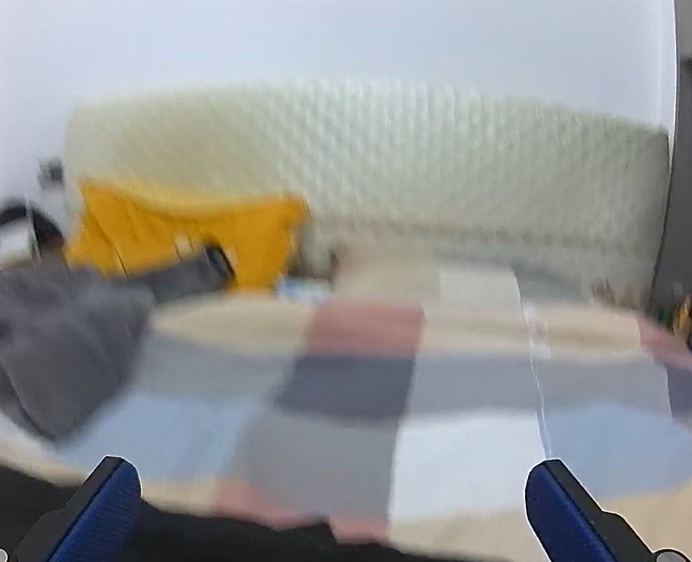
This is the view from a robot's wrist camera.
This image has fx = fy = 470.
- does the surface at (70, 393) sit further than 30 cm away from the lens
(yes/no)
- Yes.
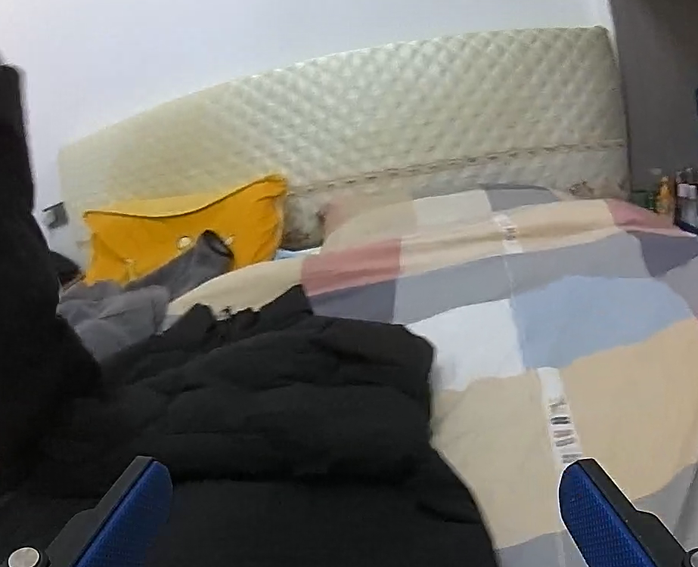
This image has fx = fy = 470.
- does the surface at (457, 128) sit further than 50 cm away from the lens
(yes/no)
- Yes.
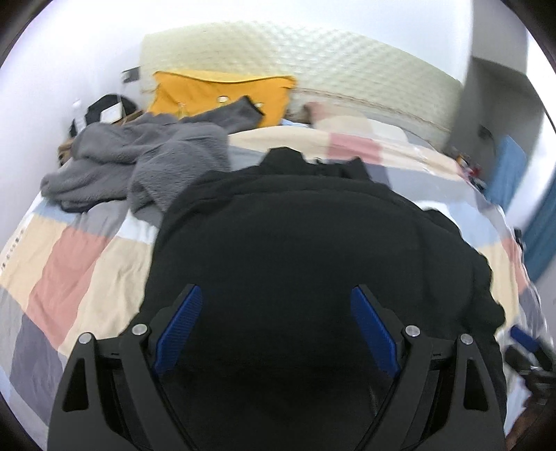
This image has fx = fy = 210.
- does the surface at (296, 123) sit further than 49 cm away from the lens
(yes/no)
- Yes.
